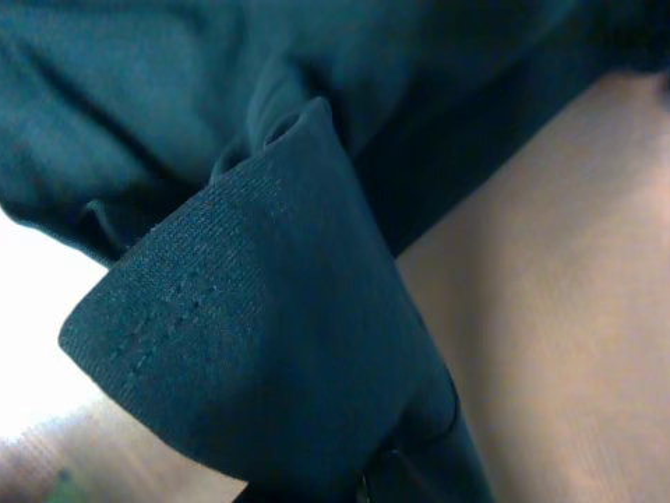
* **viewer distance to the spot at x=196, y=158:** 0.192 m
* **viewer distance to the spot at x=602, y=345:** 0.263 m
* **viewer distance to the spot at x=522, y=222:** 0.233 m
* **viewer distance to the spot at x=23, y=350:** 0.198 m
* **viewer distance to the spot at x=2, y=213:** 0.183 m
* **viewer distance to the spot at x=191, y=105:** 0.187 m
